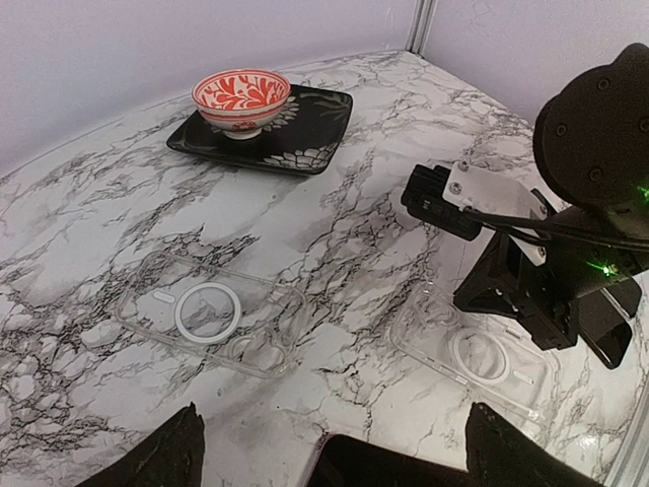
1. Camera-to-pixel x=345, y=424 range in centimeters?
21.8 centimeters
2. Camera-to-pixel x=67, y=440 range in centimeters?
17.5 centimeters
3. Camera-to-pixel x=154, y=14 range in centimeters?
36.8 centimeters
